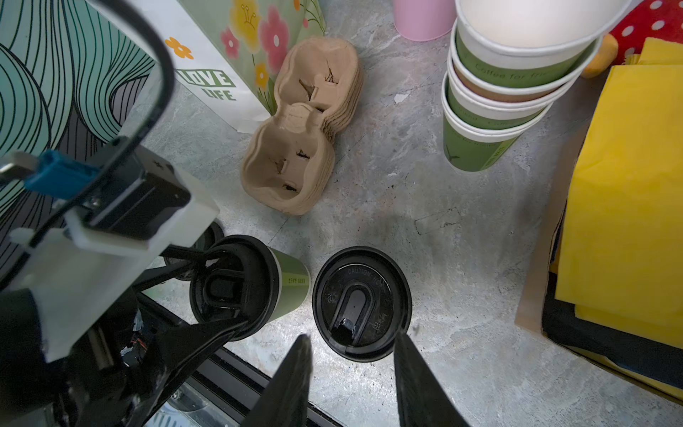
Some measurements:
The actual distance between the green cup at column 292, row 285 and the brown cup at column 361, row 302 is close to 9.7 centimetres.
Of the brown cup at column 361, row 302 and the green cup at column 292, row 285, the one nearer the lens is the brown cup.
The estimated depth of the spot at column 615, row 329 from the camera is 21.1 centimetres.
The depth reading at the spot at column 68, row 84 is 45.9 centimetres.
